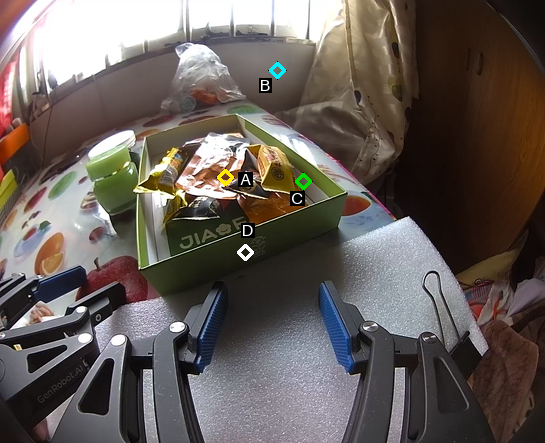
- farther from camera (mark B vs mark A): Mark B.
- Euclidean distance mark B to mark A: 641 mm.
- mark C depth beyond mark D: 61 mm.
